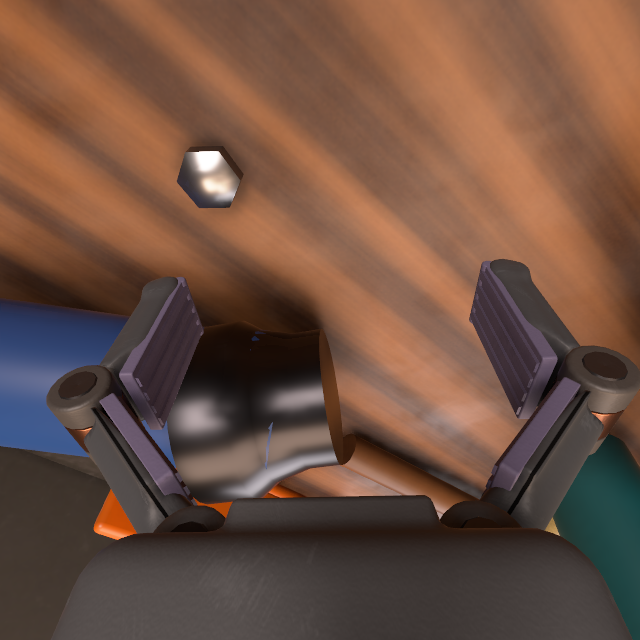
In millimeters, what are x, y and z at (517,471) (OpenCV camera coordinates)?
(36, 28, 72)

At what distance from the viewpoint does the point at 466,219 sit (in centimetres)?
19.5

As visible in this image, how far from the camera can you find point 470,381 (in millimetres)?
271

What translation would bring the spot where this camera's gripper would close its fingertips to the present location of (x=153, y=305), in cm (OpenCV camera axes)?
(-5.4, 0.4, -1.8)

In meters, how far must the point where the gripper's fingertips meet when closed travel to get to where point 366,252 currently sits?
0.081

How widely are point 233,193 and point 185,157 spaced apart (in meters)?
0.025

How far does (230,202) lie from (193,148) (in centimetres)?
2.8

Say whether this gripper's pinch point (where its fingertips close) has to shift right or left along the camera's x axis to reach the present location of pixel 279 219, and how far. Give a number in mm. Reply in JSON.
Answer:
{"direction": "left", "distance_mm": 25}

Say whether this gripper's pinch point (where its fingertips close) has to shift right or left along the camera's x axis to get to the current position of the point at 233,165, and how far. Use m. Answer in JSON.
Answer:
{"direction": "left", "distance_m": 0.044}

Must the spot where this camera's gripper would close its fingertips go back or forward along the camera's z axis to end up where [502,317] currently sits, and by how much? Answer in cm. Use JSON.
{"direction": "back", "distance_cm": 2.5}

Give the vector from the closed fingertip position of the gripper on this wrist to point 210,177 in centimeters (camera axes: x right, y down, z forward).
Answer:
(-5.3, -5.5, 3.8)

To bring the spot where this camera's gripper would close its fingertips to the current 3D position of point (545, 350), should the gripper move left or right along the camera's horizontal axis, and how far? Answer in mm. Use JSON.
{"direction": "right", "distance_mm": 50}

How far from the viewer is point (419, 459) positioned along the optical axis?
337mm

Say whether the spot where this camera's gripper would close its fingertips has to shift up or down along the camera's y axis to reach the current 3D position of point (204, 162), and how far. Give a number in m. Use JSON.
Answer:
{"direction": "up", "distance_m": 0.061}

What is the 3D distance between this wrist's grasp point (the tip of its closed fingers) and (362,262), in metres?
0.083

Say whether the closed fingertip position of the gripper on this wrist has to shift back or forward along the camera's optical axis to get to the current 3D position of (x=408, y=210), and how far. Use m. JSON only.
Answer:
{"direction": "forward", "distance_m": 0.057}

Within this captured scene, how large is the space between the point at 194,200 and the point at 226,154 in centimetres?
2.6

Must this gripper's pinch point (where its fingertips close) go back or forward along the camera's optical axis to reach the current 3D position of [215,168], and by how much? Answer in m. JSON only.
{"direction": "forward", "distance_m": 0.037}

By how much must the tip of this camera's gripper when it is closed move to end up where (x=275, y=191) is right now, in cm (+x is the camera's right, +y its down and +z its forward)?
(-2.6, -5.4, 5.4)

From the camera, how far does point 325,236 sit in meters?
0.205
